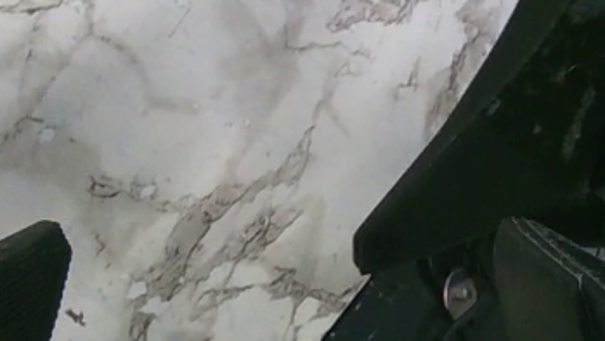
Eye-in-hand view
From the camera's point of view, how much farther is the surface at (295, 182) than the surface at (25, 52)? No need to be exact.
Answer:
9 cm
Which sits further from the lens, the surface at (188, 89) or the surface at (39, 296)?
Answer:
the surface at (188, 89)
What's the distance from my viewpoint to the surface at (295, 128)? No need to be exact.
Answer:
35 cm
Could you estimate how far the surface at (245, 44) is from the camera? No need to be exact.
Answer:
33 cm
Camera distance of the surface at (212, 270)? No need to be exact.
Answer:
31 cm
